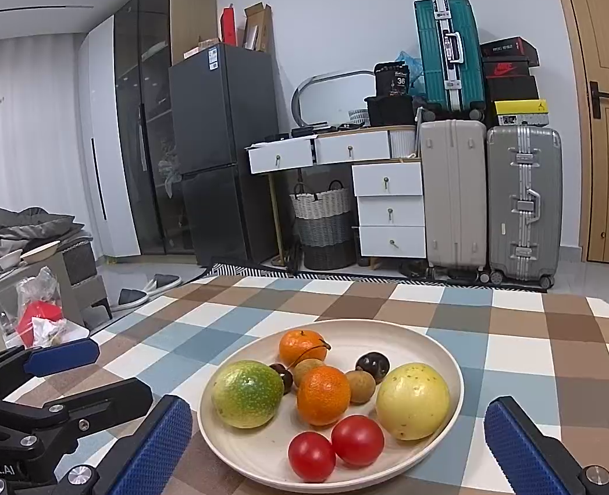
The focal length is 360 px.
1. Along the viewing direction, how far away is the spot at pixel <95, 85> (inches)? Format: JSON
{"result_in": 122.4}
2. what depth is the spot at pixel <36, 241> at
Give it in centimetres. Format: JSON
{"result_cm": 157.6}
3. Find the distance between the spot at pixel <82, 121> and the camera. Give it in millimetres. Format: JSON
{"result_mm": 3354}
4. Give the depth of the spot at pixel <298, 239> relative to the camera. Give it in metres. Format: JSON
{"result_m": 2.580}
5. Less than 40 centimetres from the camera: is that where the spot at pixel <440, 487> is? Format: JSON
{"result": true}
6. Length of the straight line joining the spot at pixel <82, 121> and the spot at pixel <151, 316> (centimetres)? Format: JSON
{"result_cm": 397.5}
